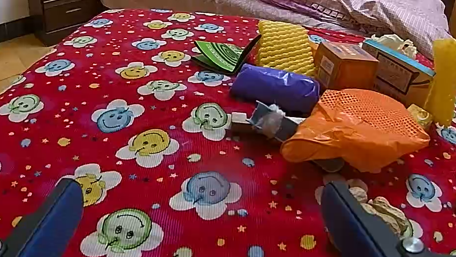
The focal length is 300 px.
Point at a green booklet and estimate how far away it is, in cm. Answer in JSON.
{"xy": [225, 58], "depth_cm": 32.2}
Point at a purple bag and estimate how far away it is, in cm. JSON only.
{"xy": [294, 92], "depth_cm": 24.0}
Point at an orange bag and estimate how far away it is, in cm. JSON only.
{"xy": [365, 127], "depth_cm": 18.9}
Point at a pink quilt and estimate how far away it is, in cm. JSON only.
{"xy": [370, 5], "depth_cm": 82.3}
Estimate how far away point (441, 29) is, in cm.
72.1
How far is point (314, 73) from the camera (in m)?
0.285
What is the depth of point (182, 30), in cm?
40.4
